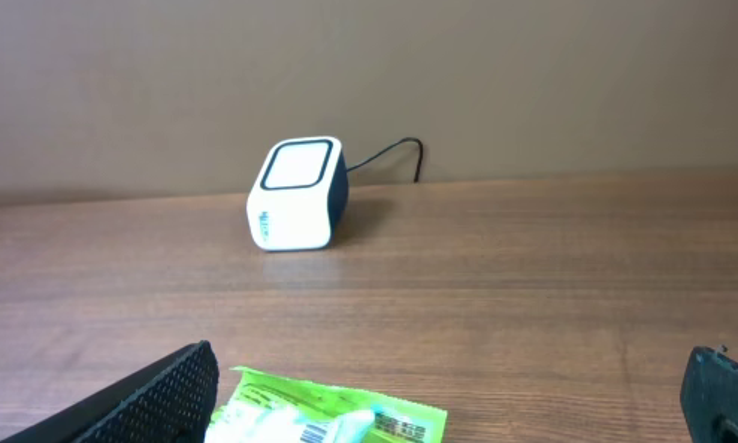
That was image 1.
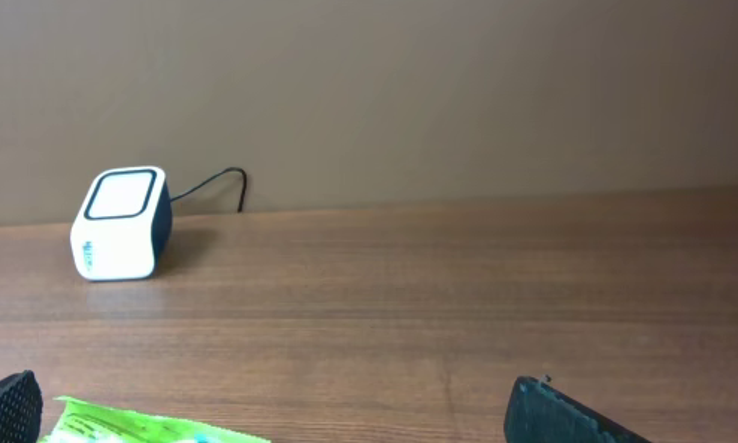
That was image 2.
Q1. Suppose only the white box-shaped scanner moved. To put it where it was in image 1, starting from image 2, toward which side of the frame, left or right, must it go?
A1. Right

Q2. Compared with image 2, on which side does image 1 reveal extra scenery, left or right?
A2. Left

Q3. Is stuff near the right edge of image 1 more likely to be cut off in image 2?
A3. No

